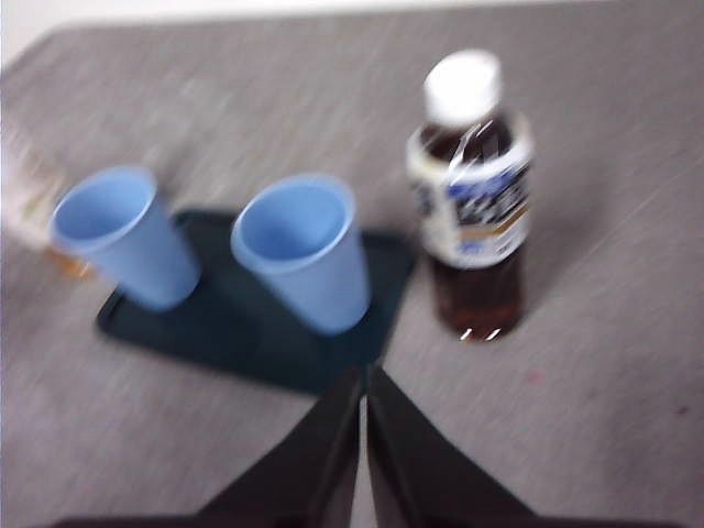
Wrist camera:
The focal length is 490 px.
- From fingertips to the dark tray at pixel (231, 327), what's the distance?
- 12.6 in
- How far am I from the dark tea bottle, measured at the fingertips?
- 5.9 in
